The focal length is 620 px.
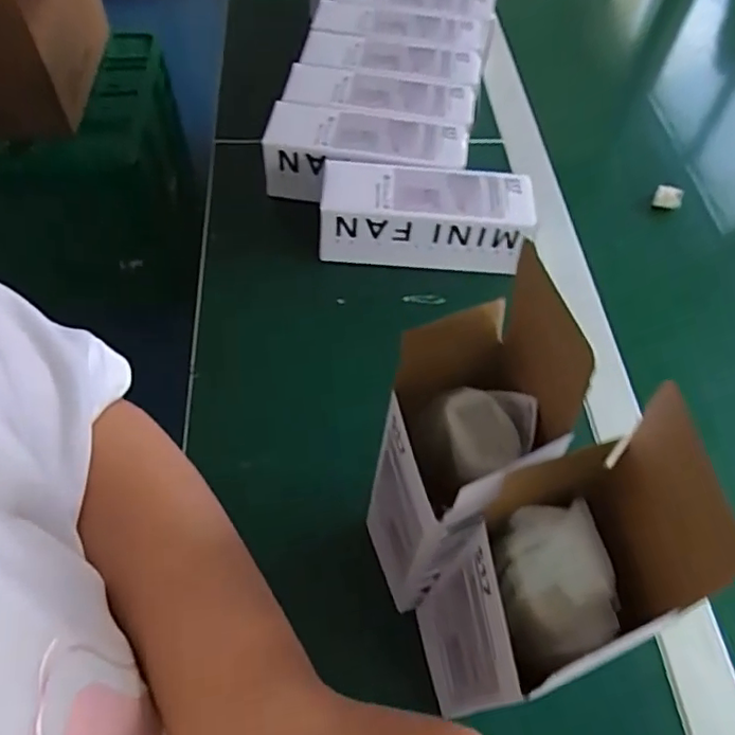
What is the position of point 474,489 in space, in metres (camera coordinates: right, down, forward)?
(0.039, 0.044, 0.221)

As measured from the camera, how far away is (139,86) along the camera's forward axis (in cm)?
129.1

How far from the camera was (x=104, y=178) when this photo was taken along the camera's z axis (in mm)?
1299

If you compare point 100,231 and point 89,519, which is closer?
point 89,519

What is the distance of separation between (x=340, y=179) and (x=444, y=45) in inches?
9.14

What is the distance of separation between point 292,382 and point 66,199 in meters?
0.963

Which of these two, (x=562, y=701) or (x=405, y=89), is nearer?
(x=562, y=701)

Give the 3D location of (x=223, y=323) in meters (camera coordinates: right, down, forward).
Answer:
(-0.138, -0.042, 0.600)

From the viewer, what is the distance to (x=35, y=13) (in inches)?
42.37

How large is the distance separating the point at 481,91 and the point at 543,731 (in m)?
0.549

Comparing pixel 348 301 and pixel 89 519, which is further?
pixel 348 301

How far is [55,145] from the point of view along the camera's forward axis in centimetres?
122.8

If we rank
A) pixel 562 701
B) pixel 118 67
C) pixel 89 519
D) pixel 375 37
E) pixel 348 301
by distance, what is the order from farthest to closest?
pixel 118 67 > pixel 375 37 > pixel 348 301 > pixel 562 701 > pixel 89 519

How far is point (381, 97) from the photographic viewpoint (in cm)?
57.0

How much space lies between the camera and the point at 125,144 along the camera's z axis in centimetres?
124.1

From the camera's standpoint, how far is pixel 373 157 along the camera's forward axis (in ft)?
1.721

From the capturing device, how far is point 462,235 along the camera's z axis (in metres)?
0.505

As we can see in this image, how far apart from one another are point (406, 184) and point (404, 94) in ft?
0.376

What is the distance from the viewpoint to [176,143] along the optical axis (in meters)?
1.219

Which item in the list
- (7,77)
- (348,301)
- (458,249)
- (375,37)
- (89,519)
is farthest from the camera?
(7,77)

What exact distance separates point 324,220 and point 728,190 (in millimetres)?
1565

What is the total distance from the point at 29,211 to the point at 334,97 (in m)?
1.030

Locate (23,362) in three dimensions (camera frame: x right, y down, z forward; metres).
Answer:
(-0.150, -0.002, 0.273)
